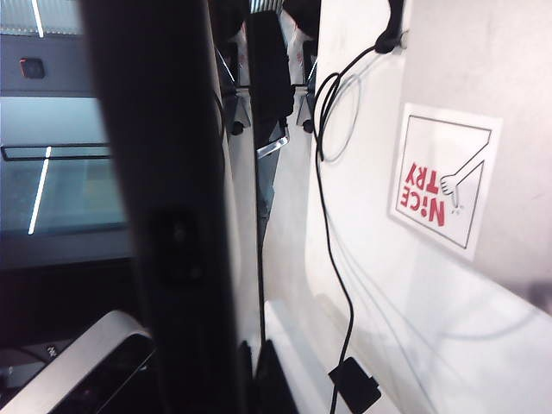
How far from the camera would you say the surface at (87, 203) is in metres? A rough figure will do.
Roughly 3.44 metres.
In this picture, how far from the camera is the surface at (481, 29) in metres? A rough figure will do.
Roughly 0.23 metres.
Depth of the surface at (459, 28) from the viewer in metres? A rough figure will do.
Roughly 0.24 metres.
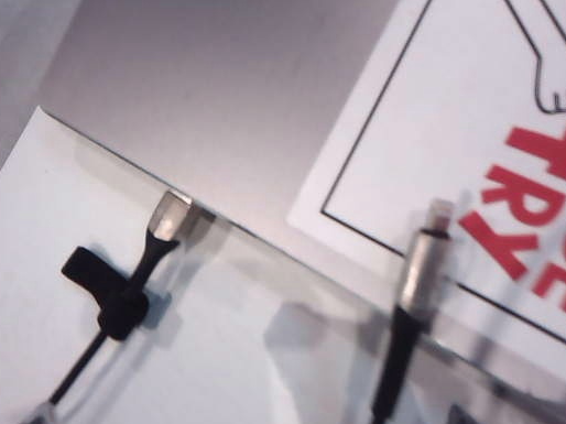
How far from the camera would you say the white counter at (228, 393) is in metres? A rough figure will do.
Roughly 0.15 metres.
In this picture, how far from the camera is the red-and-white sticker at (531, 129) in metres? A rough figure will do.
Roughly 0.11 metres.
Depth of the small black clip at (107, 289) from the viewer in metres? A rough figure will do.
Roughly 0.18 metres.
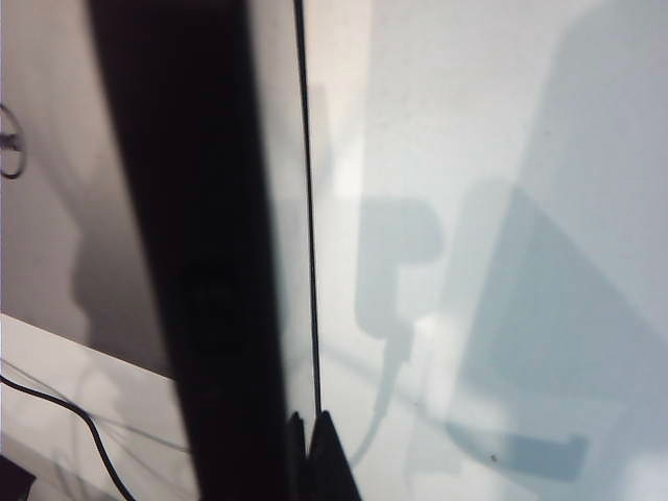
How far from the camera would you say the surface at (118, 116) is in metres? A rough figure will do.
Roughly 0.21 metres.
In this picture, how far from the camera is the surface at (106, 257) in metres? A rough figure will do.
Roughly 0.24 metres.
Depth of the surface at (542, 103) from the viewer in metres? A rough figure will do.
Roughly 0.14 metres.
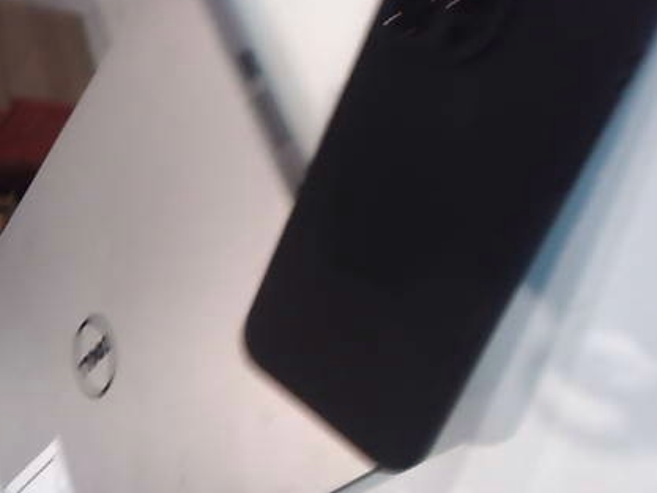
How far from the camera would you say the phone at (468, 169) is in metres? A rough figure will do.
Roughly 0.21 metres.
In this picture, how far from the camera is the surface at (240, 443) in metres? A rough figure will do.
Roughly 0.28 metres.
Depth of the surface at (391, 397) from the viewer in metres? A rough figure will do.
Roughly 0.22 metres.
